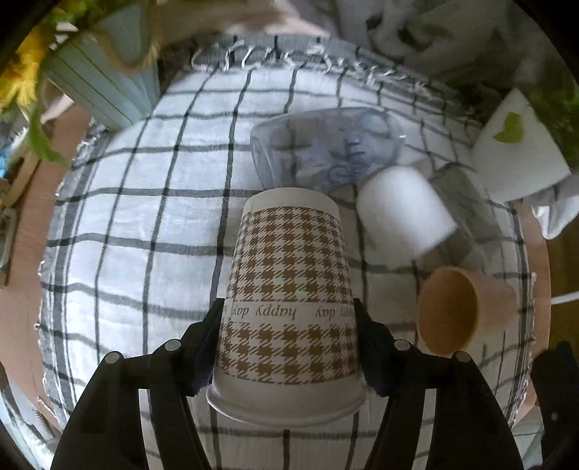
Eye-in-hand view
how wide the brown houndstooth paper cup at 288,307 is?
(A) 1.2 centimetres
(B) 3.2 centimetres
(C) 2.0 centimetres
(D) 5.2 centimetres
(D)
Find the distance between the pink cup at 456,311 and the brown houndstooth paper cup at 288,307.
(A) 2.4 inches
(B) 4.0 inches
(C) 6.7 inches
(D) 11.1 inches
(C)
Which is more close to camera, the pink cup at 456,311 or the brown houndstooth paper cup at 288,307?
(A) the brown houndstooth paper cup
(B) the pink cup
(A)
